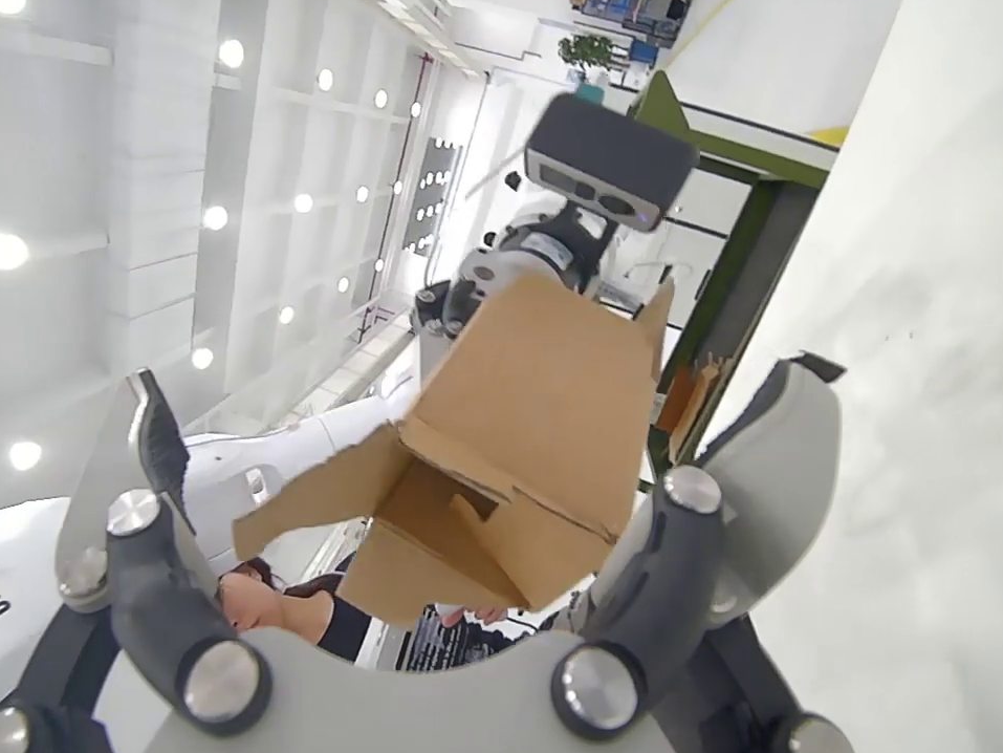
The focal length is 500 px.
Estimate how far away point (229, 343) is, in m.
4.82
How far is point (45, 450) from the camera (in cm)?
373.8
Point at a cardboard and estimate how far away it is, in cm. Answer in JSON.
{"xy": [497, 496], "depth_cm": 16.5}
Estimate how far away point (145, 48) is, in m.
3.48
